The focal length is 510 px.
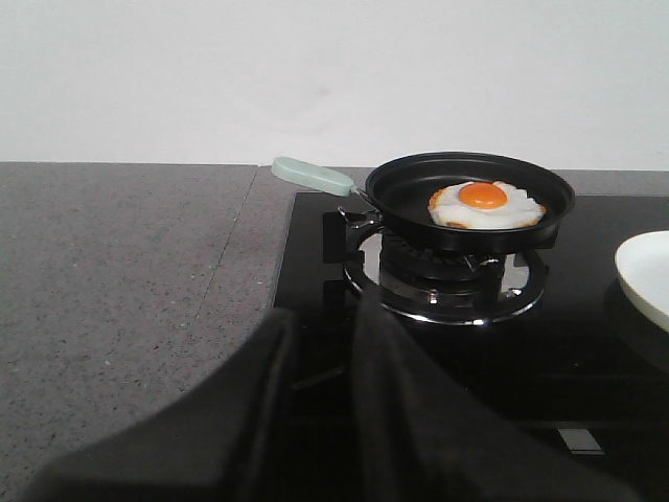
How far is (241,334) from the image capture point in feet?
1.304

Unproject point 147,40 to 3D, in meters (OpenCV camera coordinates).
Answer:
(-0.235, -0.235, 0.647)

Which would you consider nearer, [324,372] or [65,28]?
[324,372]

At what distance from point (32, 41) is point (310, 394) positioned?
589 millimetres

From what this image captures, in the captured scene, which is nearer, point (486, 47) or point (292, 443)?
point (292, 443)

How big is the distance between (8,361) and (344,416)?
244 mm

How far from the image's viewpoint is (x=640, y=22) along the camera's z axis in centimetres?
62.8

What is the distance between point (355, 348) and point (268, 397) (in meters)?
0.027

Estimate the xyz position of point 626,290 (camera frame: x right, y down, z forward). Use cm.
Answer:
(23.8, 5.1, 42.2)

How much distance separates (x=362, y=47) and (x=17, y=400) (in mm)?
520

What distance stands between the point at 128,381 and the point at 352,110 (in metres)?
0.457

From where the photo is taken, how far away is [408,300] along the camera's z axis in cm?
41.2

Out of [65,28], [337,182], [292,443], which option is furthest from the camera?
[65,28]

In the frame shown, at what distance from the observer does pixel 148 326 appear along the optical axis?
40.4 cm

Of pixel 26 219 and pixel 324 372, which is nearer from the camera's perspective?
pixel 324 372

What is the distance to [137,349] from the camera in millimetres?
380

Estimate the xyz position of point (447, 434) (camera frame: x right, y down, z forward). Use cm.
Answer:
(1.6, 2.9, 7.3)

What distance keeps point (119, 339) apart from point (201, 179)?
32.4cm

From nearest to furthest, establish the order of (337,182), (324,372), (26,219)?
1. (324,372)
2. (337,182)
3. (26,219)

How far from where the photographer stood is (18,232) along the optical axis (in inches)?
21.35

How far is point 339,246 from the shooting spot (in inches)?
17.75

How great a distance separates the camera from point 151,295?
443mm

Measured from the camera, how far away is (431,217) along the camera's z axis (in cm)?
44.0
